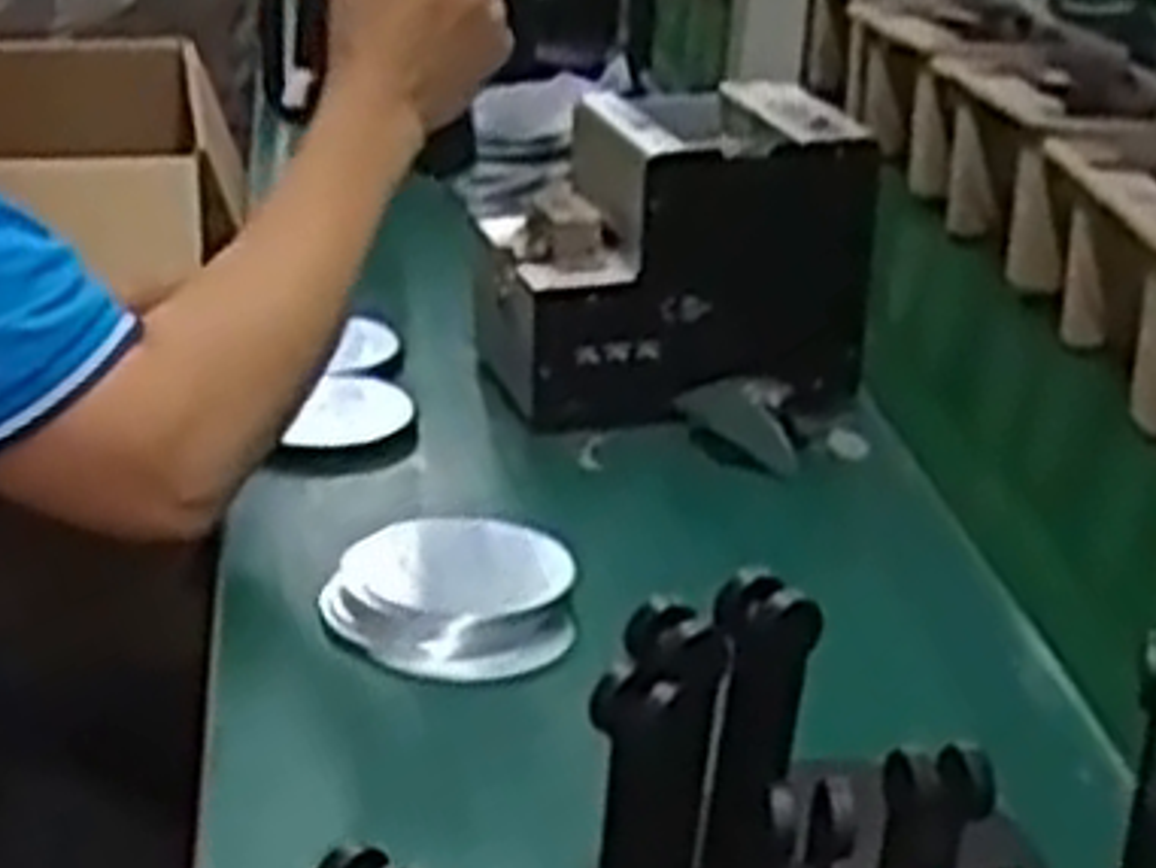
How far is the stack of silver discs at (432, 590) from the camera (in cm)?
88.0
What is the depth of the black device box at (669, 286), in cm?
108.5
